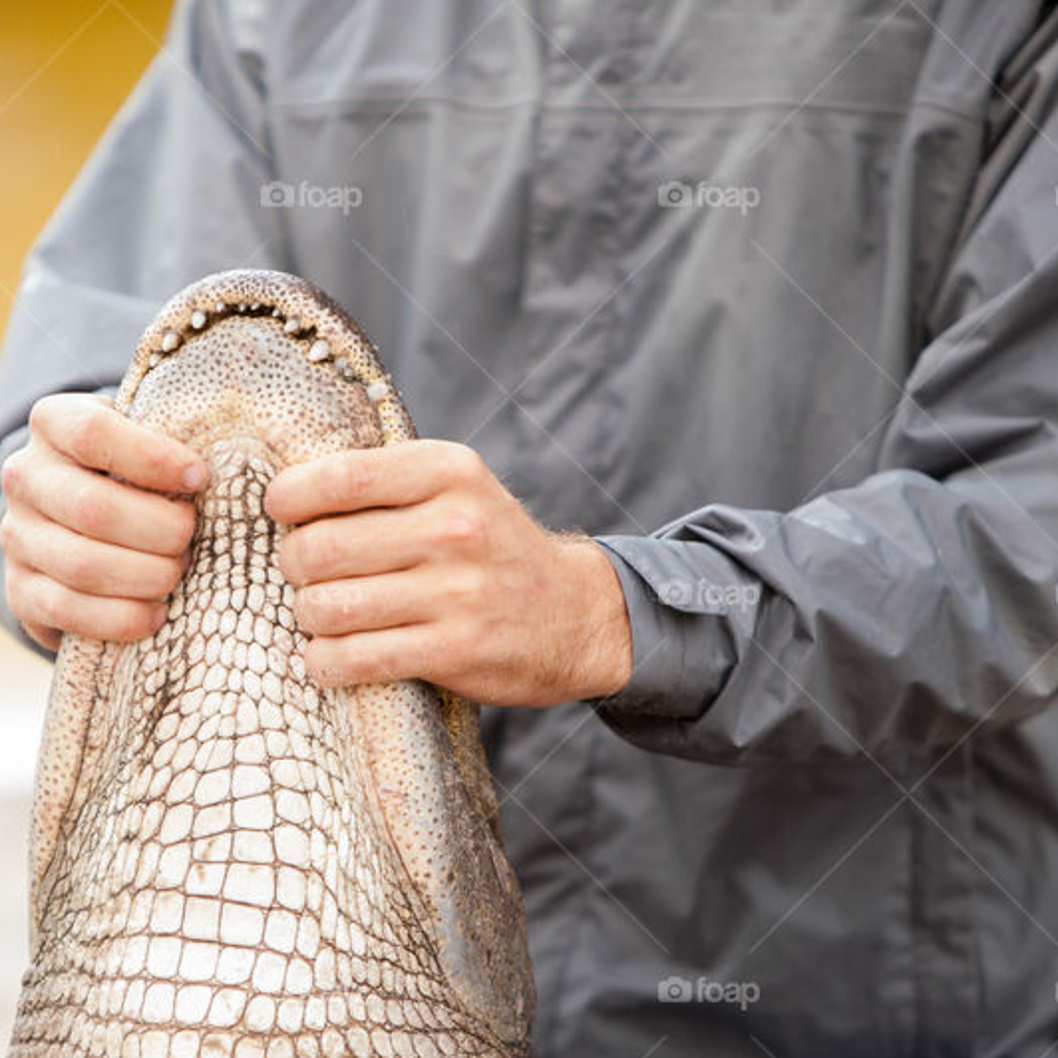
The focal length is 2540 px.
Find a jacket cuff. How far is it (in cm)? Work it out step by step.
Location: (671, 629)
Opposite edges: (665, 539), (677, 718)
Size in the image = √((677 - 665)² + (718 - 539)²) = 179 px
True size ≈ 7.5 cm
Distance = focal length × true size / size in the image = 2540 × 7.5 / 179 = 106.4 cm
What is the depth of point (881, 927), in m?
1.247
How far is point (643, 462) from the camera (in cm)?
126.9
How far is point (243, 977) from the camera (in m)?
0.887
